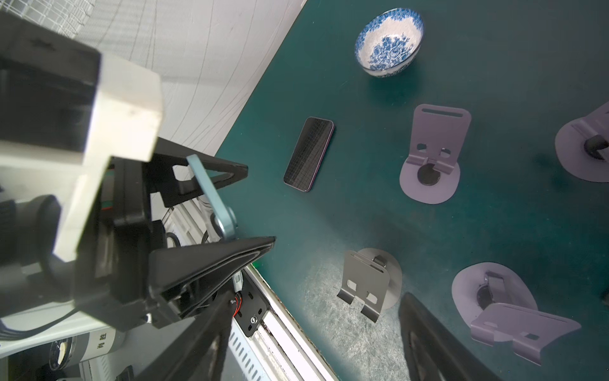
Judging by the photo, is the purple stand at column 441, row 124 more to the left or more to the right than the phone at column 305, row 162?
right
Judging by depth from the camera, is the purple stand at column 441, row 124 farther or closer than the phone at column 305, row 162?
closer
